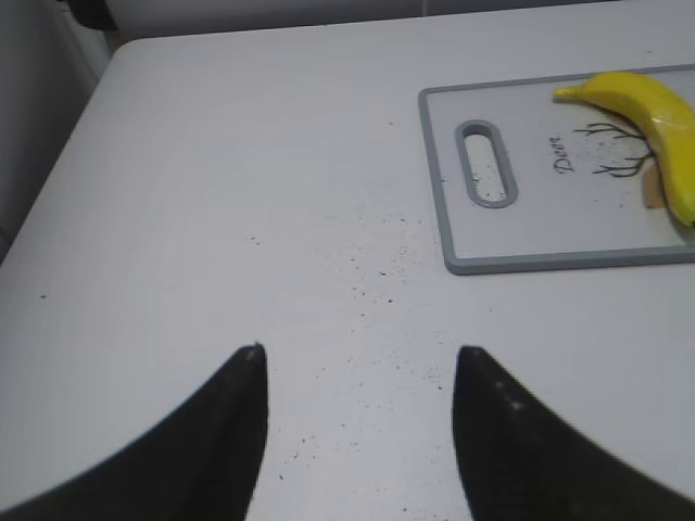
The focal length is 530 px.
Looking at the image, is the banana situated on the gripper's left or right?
right
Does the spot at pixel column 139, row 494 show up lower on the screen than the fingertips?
yes
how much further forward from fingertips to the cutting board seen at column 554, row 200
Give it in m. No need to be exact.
about 0.31 meters
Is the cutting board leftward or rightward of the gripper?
right
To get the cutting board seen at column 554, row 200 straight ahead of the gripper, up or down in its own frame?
down
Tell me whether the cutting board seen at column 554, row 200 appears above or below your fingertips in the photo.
above
